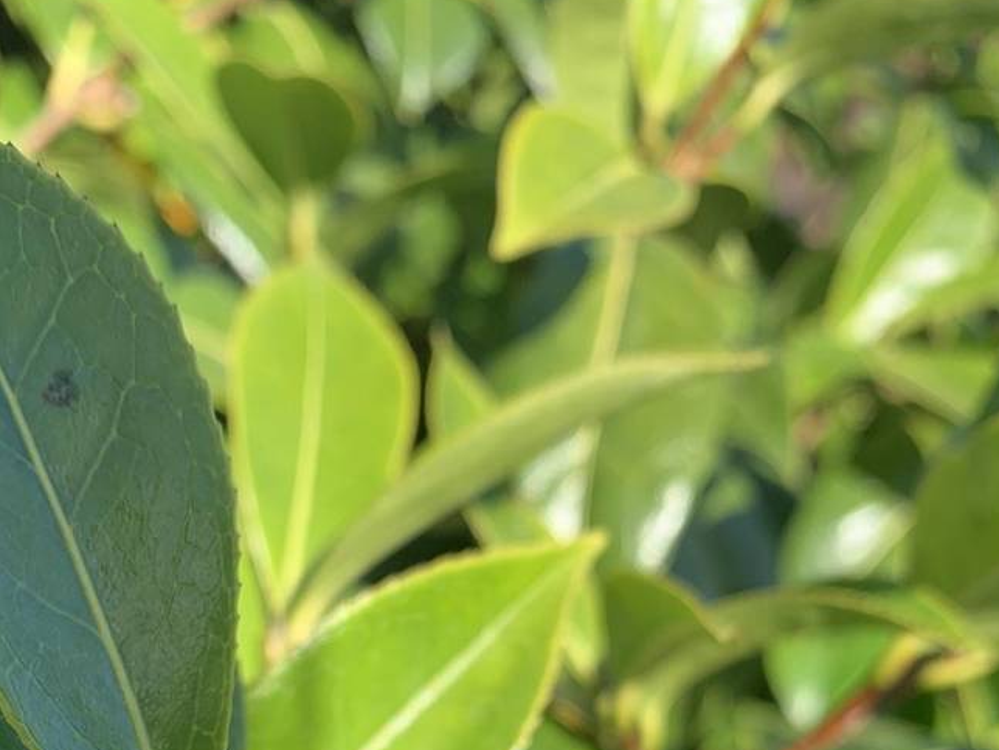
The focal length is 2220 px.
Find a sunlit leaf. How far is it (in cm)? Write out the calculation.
Pixel: (314, 415)
Opposite edges: (283, 607), (329, 272)
Size in pixels = sqrt((329 - 283)^2 + (607 - 272)^2) = 338 px
Real size: about 3.2 cm
Distance from the camera = focal length * real size / size in pixels = 2220 * 3.2 / 338 = 21.0 cm
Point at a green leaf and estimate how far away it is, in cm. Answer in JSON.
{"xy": [38, 449], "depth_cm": 12.7}
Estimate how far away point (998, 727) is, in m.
0.257
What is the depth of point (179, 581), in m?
0.131
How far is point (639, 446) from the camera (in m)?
0.233
